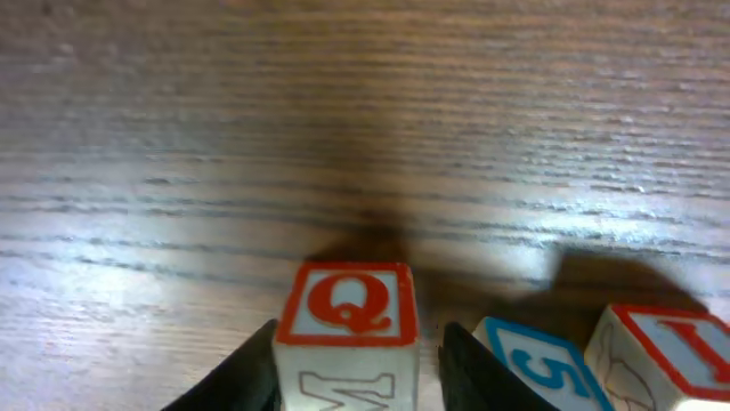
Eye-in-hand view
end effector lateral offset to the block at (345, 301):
Left: 3 millimetres
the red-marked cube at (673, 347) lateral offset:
Right: 74 millimetres
